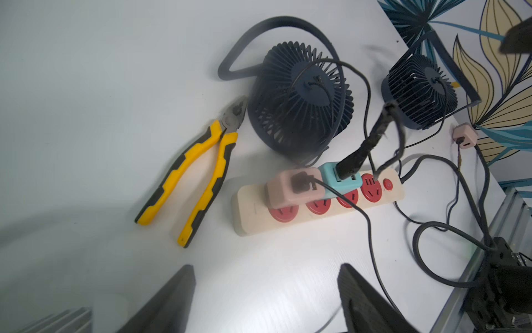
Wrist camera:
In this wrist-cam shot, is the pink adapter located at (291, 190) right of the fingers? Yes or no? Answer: yes
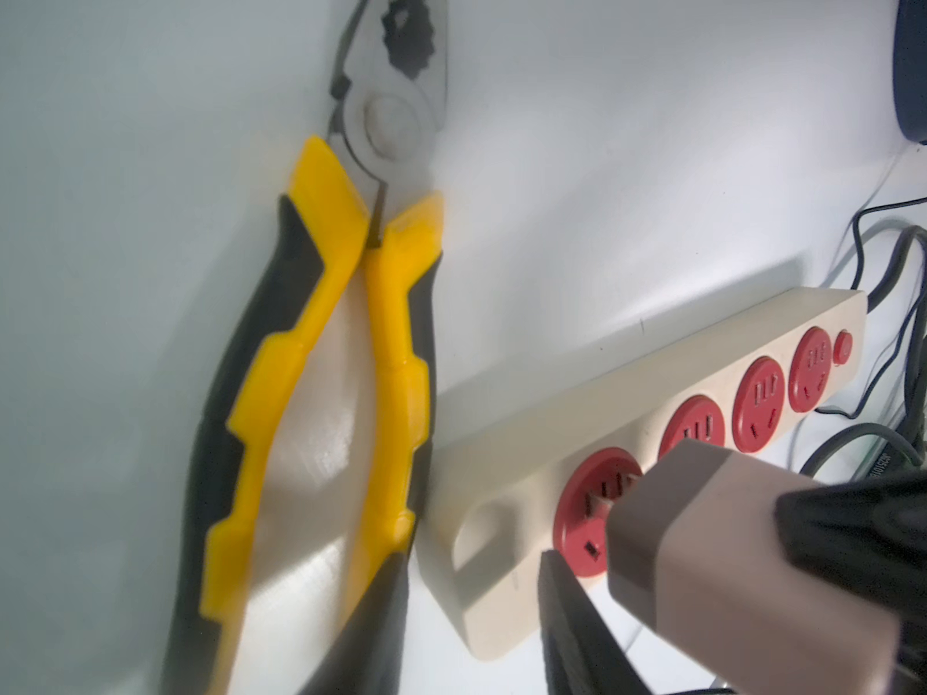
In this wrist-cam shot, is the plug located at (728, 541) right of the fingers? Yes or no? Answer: yes
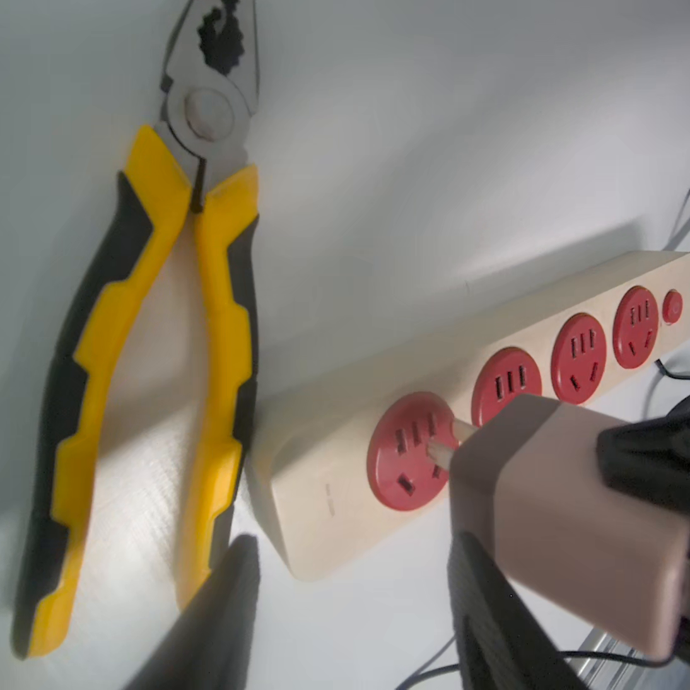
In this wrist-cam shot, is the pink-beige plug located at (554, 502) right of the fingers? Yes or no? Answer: yes
